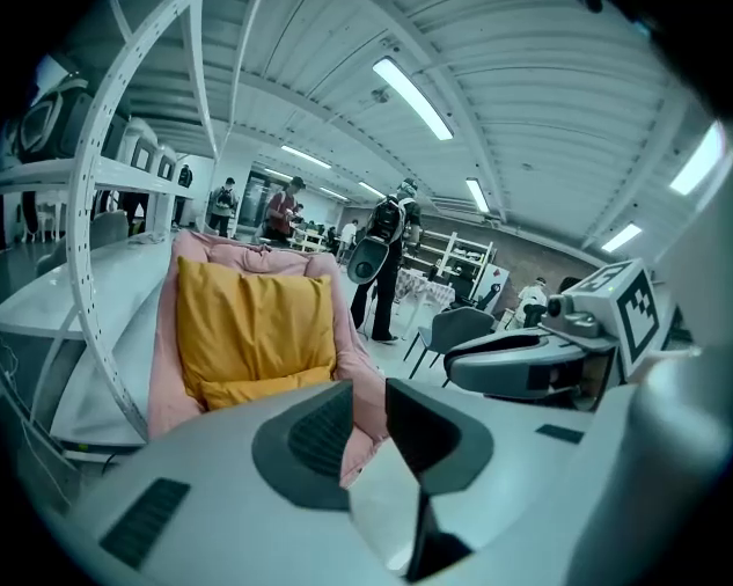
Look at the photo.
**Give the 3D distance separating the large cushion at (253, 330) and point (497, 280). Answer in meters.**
4.29m

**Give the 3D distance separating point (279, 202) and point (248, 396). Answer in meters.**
2.51m

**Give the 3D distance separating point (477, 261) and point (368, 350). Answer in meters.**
3.55m

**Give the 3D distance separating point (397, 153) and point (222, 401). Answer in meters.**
4.06m

